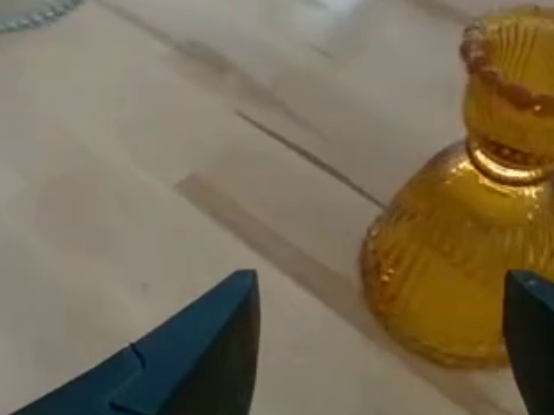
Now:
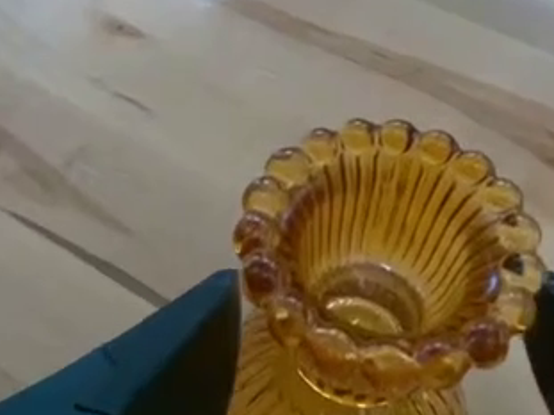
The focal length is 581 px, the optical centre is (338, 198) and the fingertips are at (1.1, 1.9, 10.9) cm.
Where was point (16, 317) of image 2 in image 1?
[242, 175]
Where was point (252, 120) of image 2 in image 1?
[405, 69]
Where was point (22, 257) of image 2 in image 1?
[245, 140]
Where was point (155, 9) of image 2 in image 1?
out of view
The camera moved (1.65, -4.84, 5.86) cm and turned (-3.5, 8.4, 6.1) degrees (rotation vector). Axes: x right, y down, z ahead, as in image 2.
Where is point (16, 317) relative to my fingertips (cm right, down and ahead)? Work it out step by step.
Same point in image 1: (242, 175)
Lens distortion: small
Without the rotation = (242, 175) rotated by (3.5, -8.4, -6.1) degrees = (147, 153)
Disparity in y = 153 - 317 = -164 px
Pixels from centre = 153 - 198 = -45 px
Depth = (focal length × move down - pixels from centre × move ahead) / disparity = (581 × (-4.84) - (-45) × 5.86) / (-164) = (-2812.04 - (-263.7)) / (-164) = -2548.34 / (-164) = 15.5 cm
Right of the camera = (x - centre x) × depth / focal length = (16 - 338) × 15.5 / 581 = -8.6 cm
Down from the camera = (y - centre y) × depth / focal length = (317 - 198) × 15.5 / 581 = 3.2 cm
Offset = (right, down, depth) - fingertips = (-8.6, 3.2, 15.5) - (1.1, 1.9, 10.9) = (-9.7, 1.3, 4.6) cm
Between the fingers? no
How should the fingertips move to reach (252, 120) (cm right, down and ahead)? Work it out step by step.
Same point in image 1: (405, 69)
Lens distortion: small
Without the rotation = (405, 69) rotated by (3.5, -8.4, -6.1) degrees = (304, 30)
Disparity in y = 30 - 120 = -90 px
Pixels from centre = 30 - 198 = -168 px
Depth = (focal length × move down - pixels from centre × move ahead) / disparity = (581 × (-4.84) - (-168) × 5.86) / (-90) = (-2812.04 - (-984.48)) / (-90) = -1827.56 / (-90) = 20.3 cm
Right of the camera = (x - centre x) × depth / focal length = (252 - 338) × 20.3 / 581 = -3.0 cm
Down from the camera = (y - centre y) × depth / focal length = (120 - 198) × 20.3 / 581 = -2.7 cm
Offset = (right, down, depth) - fingertips = (-3.0, -2.7, 20.3) - (1.1, 1.9, 10.9) = (-4.1, -4.6, 9.4) cm
Between the fingers? no
